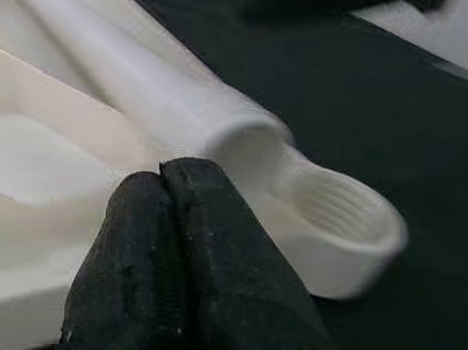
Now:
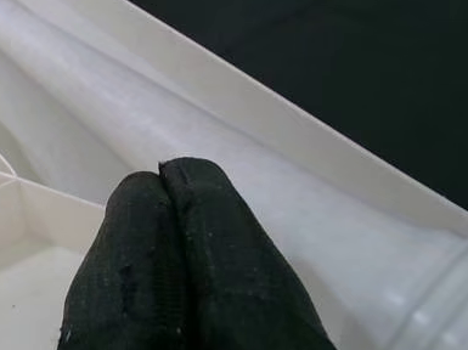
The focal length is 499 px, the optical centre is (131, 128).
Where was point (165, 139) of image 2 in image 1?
[114, 31]
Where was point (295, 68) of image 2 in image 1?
[242, 73]
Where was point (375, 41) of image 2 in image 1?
[311, 76]
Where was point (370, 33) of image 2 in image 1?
[310, 70]
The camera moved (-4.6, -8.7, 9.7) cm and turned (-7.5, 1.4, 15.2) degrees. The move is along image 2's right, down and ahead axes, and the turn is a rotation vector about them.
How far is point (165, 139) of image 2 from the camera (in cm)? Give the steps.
In image 1: (114, 31)
Lens distortion: small
With the camera's turn undone = (114, 31) rotated by (7.5, -1.4, -15.2) degrees = (67, -29)
Disparity in y = -29 - 139 = -168 px
Pixels from centre = -29 - 128 = -157 px
Depth = (focal length * move down - pixels from centre * move ahead) / disparity = (499 * (-8.7) - (-157) * 9.7) / (-168) = (-4341.3 - (-1522.9)) / (-168) = -2818.4 / (-168) = 16.8 cm
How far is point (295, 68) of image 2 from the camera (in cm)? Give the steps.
In image 1: (242, 73)
Lens distortion: small
With the camera's turn undone = (242, 73) rotated by (7.5, -1.4, -15.2) degrees = (205, -20)
Disparity in x = 205 - 295 = -90 px
Pixels from centre = 205 - 131 = 74 px
Depth = (focal length * move right - pixels from centre * move ahead) / disparity = (499 * (-4.6) - 74 * 9.7) / (-90) = (-2295.4 - 717.8) / (-90) = -3013.2 / (-90) = 33.5 cm
